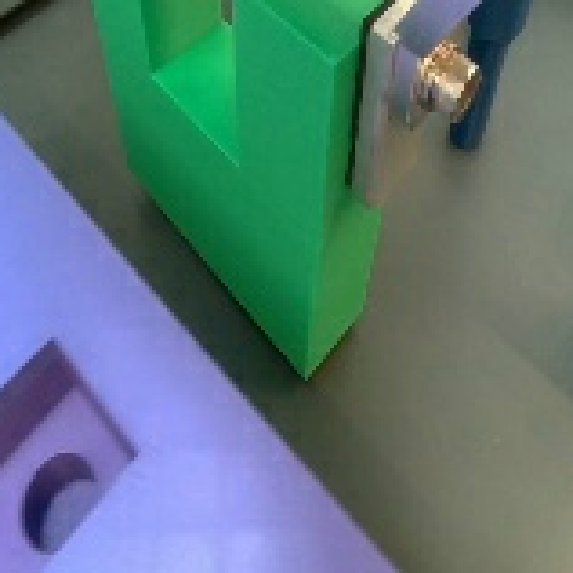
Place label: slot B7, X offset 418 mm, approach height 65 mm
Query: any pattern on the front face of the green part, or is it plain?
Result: It looks plain, with no visible pattern.
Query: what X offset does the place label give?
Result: The X offset is 418 mm.
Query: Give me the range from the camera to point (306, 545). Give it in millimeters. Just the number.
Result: 120
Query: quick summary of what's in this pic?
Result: A notched green block with a metal piece on its side stands on a dark grey surface, next to a bluish-purple plate with a recess and a round hole.
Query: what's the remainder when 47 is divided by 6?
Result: It's 5
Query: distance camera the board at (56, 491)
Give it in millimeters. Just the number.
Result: 159
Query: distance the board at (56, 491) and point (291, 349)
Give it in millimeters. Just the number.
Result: 77
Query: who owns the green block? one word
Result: Unknown
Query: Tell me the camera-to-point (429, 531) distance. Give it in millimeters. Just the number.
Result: 175
